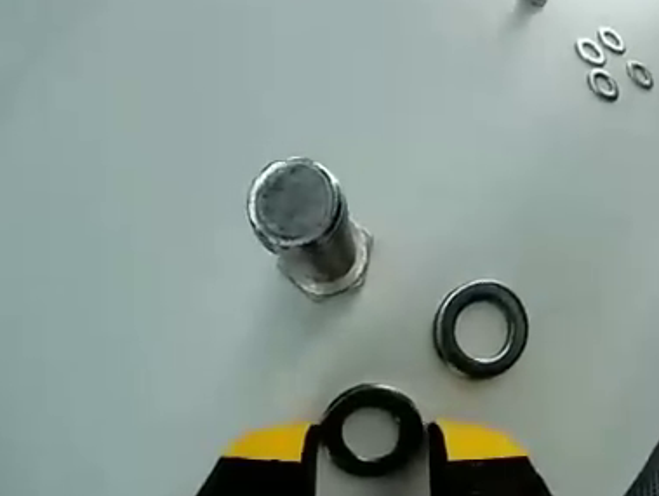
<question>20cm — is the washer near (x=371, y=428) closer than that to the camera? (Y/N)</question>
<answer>Y</answer>
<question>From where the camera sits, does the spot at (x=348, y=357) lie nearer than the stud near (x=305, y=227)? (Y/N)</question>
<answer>N</answer>
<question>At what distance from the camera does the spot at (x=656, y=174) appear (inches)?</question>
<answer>5in</answer>
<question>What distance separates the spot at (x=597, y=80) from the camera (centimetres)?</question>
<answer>14cm</answer>
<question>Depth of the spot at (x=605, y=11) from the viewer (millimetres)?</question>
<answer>148mm</answer>
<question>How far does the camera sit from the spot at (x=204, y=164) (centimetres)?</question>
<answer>15cm</answer>
